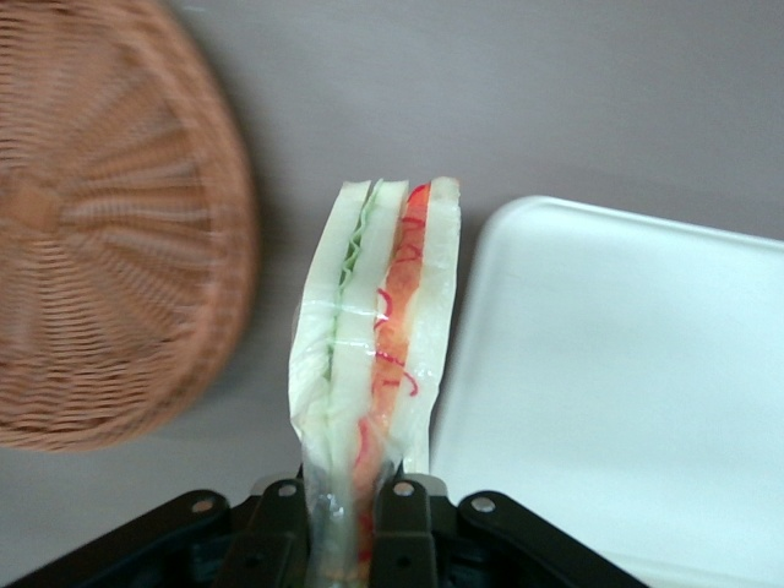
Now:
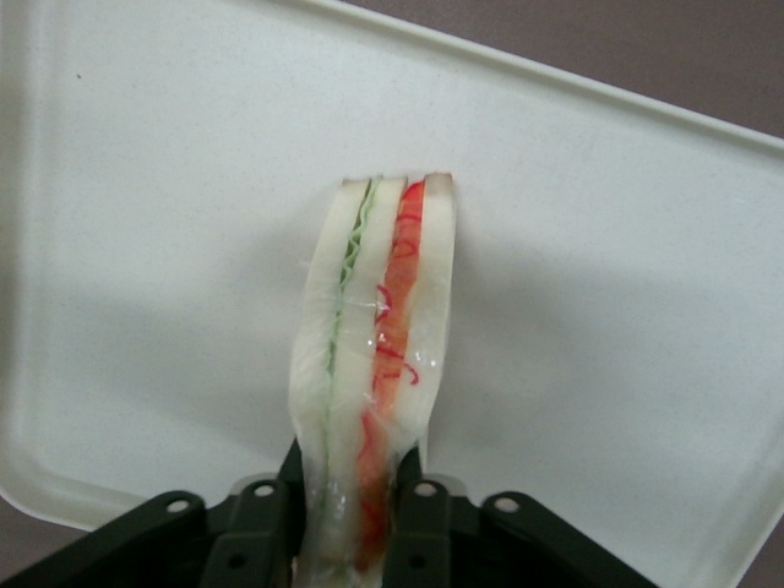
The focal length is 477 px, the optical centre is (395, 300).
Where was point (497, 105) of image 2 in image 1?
out of view
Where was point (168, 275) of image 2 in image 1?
[559, 390]
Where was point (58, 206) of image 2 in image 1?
[490, 353]
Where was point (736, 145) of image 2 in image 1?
out of view
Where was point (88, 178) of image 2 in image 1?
[515, 334]
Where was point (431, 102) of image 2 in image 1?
[758, 275]
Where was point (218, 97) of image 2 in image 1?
[612, 281]
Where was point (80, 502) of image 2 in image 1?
hidden
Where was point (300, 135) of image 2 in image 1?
[665, 300]
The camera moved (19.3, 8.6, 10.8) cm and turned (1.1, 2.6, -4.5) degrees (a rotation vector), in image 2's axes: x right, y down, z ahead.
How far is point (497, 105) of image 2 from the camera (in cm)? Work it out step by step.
Same point in image 1: out of view, so can't triangulate
Depth ≈ 18.9 cm
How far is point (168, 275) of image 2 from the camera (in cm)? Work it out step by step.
Same point in image 1: (559, 390)
Lens distortion: small
With the camera's turn undone = (559, 390) rotated by (-1.1, -2.6, 4.5) degrees = (528, 410)
Parallax in x = 528 − 168 = 360 px
Pixels from centre = 528 − 395 = 133 px
Depth = (focal length × move right − pixels from centre × move ahead) / parallax = (477 × 19.3 − 133 × 10.8) / 360 = (9206.1 − 1436.4) / 360 = 7769.7 / 360 = 21.6 cm
